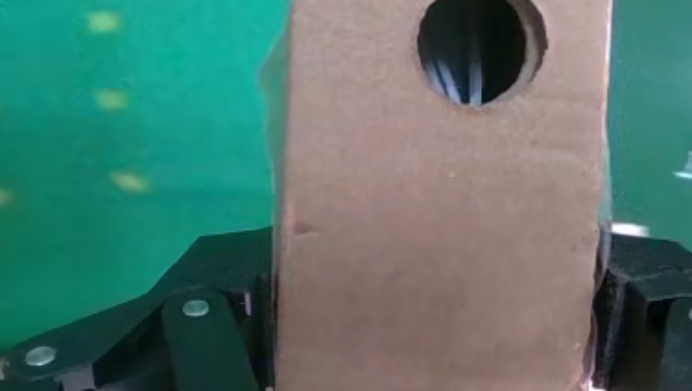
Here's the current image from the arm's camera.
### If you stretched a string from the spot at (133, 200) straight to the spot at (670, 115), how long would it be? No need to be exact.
353 millimetres

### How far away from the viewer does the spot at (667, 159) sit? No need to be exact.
529 millimetres

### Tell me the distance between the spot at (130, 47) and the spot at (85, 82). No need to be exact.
34 millimetres

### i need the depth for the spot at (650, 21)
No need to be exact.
523 millimetres

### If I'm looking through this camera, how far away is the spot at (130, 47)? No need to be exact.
498 millimetres

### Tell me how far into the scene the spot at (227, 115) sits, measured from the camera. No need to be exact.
511 millimetres

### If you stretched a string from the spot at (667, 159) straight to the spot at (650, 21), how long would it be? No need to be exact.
93 millimetres

